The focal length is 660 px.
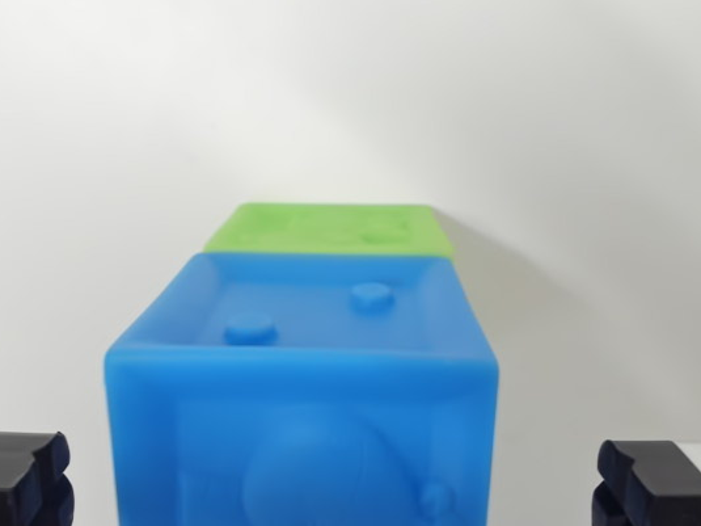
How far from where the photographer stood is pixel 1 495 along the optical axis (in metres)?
0.088

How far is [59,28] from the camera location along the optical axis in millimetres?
174

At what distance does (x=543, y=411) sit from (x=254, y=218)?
4.23 inches

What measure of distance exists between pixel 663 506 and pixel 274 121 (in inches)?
5.19

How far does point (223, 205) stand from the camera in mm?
187

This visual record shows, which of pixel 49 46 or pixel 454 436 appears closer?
pixel 454 436

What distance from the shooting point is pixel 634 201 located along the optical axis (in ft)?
0.616

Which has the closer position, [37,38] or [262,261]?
[262,261]

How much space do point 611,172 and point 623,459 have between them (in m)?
0.105

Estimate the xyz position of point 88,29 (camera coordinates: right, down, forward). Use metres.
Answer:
(-0.068, -0.060, 0.175)

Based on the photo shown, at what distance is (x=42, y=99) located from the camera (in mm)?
179

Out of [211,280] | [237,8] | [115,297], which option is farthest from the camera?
[115,297]

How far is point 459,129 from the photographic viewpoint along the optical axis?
0.182 metres

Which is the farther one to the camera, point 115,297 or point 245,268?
point 115,297

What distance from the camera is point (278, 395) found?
0.092 metres

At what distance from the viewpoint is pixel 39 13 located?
0.569 feet

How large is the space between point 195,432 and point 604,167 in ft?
0.457

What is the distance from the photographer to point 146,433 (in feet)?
0.305

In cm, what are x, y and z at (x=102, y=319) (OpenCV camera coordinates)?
(-7.3, 1.7, 19.5)

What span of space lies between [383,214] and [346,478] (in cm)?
9.3

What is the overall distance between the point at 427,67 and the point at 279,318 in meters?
0.097

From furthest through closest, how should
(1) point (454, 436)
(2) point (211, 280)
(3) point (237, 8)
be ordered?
(3) point (237, 8), (2) point (211, 280), (1) point (454, 436)

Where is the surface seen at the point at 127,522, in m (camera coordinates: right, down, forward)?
(-0.033, 0.038, 0.096)
